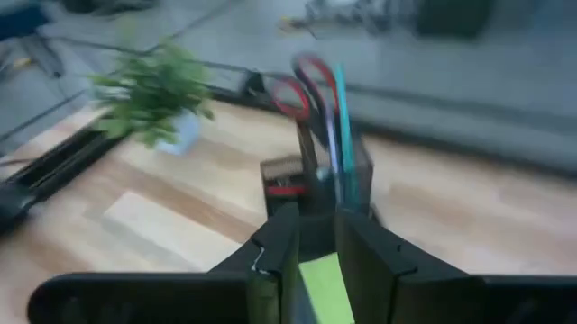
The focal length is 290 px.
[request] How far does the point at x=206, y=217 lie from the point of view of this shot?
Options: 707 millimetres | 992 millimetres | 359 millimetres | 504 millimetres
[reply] 359 millimetres
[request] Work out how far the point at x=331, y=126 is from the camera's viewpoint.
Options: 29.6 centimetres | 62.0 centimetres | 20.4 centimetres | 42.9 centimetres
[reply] 29.6 centimetres
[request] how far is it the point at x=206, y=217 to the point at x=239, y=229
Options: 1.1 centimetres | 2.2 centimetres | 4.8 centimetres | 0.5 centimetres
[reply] 4.8 centimetres
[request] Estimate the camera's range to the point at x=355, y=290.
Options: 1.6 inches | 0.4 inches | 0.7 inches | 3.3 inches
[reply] 3.3 inches
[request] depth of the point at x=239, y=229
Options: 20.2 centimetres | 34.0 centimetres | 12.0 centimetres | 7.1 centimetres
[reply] 34.0 centimetres
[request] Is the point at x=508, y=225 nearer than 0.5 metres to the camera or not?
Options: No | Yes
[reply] Yes
